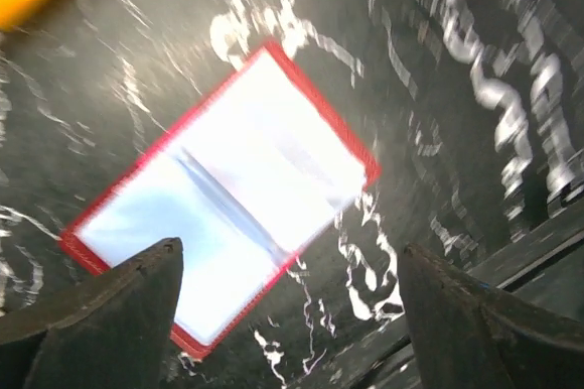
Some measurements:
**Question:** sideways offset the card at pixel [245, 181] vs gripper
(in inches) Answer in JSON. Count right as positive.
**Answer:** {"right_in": -1.0}

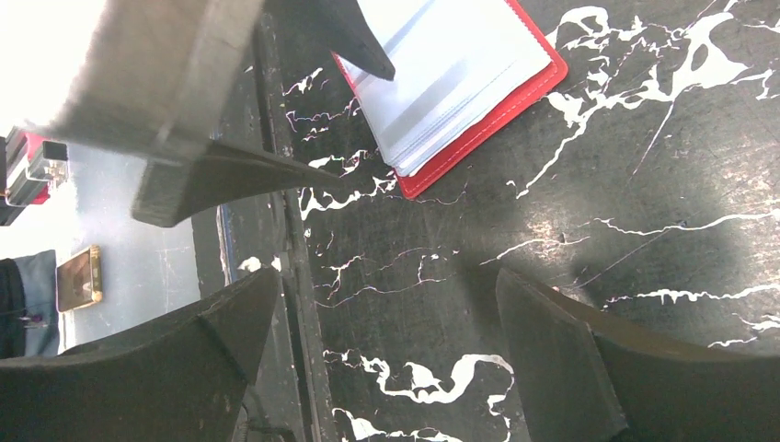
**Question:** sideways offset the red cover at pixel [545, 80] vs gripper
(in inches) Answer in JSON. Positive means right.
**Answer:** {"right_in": 2.9}

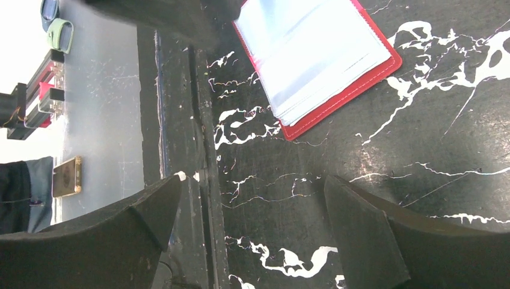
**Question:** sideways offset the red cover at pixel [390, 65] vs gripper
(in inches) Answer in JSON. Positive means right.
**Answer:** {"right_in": 3.8}

